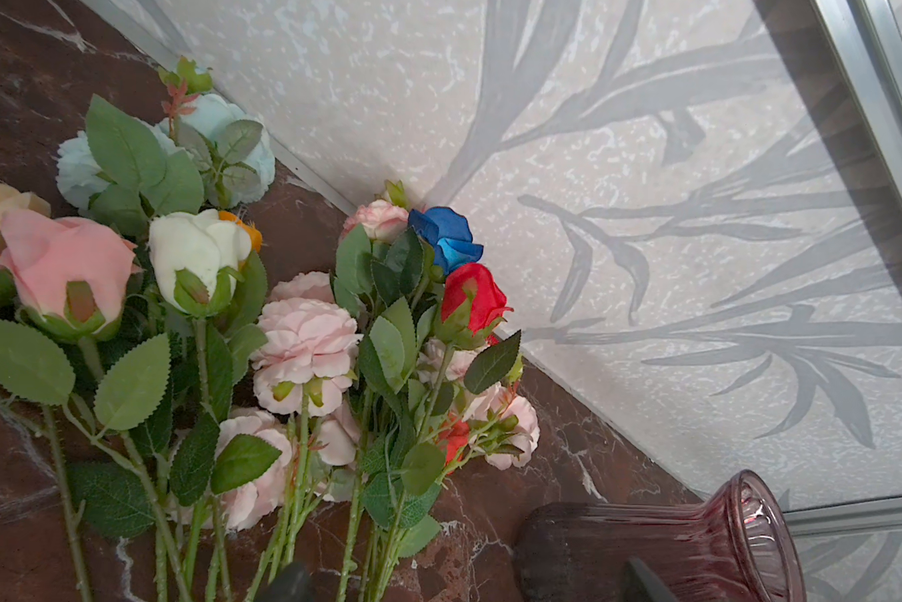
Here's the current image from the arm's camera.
<question>To blur out the dark red ribbed vase for privacy, which half of the image can stay sharp, left or right?</question>
<answer>left</answer>
<question>To set a cup down as far from the dark red ribbed vase as possible, which side of the image should it go on, left or right?</question>
<answer>left</answer>
